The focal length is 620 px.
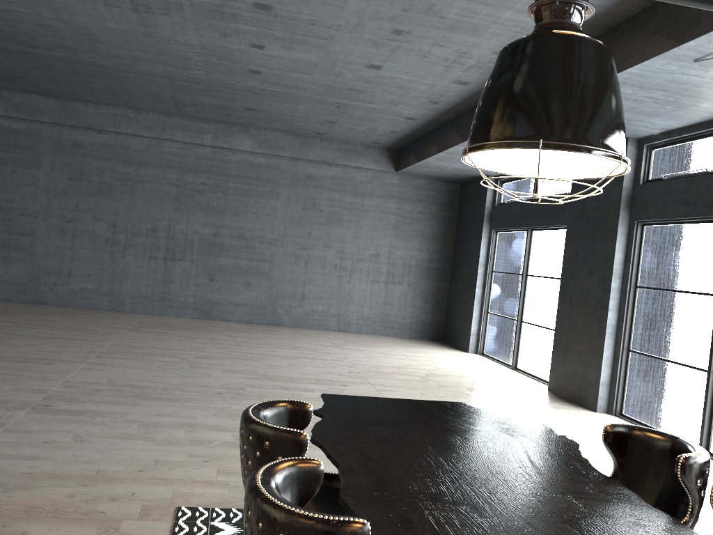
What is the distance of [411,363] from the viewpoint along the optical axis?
1086cm

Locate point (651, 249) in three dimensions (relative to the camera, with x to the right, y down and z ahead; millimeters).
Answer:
(3912, -162, 8190)

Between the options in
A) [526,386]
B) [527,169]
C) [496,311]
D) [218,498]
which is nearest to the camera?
[527,169]

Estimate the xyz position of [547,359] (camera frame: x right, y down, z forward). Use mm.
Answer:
(3246, 1661, 10486)

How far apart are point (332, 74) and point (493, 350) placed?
6624mm

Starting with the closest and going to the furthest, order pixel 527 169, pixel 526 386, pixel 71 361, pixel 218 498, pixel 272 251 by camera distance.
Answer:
pixel 527 169 → pixel 218 498 → pixel 71 361 → pixel 526 386 → pixel 272 251

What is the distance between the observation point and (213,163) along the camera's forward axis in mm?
13637

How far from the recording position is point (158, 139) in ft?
44.0

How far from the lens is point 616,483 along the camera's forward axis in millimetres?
2601

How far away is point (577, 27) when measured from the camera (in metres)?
2.28

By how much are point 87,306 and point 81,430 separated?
339 inches

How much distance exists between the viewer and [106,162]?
13.2m

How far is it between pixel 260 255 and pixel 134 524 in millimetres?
10366

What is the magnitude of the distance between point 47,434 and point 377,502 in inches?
159

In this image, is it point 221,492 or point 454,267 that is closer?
point 221,492

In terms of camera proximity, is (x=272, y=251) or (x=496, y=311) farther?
(x=272, y=251)

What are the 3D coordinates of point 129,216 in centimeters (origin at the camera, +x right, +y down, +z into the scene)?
(-491, -97, 1333)

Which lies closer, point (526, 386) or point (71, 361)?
point (71, 361)

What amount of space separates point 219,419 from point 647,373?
546 cm

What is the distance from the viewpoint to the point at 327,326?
1423 cm

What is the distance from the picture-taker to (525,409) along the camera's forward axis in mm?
8208

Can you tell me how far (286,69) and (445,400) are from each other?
16.9ft

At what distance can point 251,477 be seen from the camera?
175cm
